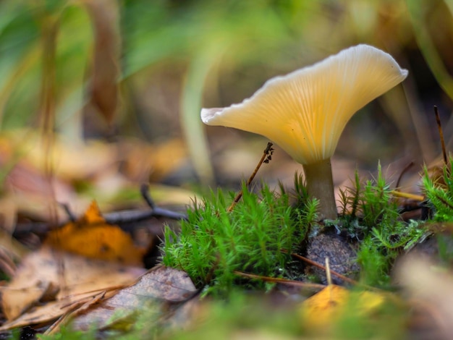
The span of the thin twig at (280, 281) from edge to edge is 0.1 cm.
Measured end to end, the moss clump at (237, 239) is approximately 3.6 cm.
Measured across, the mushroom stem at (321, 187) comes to 0.7 cm.
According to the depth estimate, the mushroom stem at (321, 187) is 17.0 cm from the camera.
